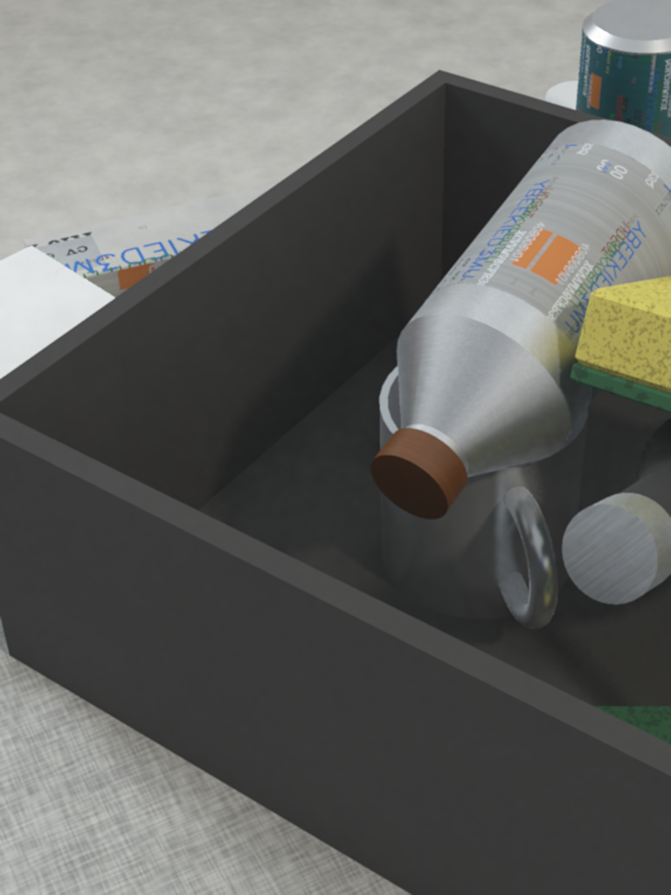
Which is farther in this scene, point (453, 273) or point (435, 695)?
point (453, 273)

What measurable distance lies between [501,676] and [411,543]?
0.170 meters

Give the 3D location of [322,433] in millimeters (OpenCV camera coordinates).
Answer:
(-6, -6, 691)

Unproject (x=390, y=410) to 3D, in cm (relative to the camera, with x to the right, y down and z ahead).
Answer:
(2.1, -1.4, 59.6)

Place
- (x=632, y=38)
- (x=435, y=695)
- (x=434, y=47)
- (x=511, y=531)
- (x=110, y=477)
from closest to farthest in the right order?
(x=435, y=695)
(x=110, y=477)
(x=511, y=531)
(x=632, y=38)
(x=434, y=47)

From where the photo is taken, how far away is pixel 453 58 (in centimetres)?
267.7

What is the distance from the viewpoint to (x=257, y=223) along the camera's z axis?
612 mm

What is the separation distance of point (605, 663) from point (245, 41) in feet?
7.623

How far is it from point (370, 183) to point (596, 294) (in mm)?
198

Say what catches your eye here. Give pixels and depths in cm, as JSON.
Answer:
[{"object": "bottle", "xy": [523, 315], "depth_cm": 51.4}]

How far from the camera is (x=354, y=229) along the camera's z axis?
2.215 ft

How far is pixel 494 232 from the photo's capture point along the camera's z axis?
1.789 feet

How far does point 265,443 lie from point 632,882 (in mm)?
298

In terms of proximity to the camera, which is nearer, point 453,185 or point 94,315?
point 94,315

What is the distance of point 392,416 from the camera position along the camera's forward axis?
603mm

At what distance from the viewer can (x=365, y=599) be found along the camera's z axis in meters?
0.449

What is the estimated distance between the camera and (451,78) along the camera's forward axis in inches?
27.42

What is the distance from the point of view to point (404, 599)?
0.611 m
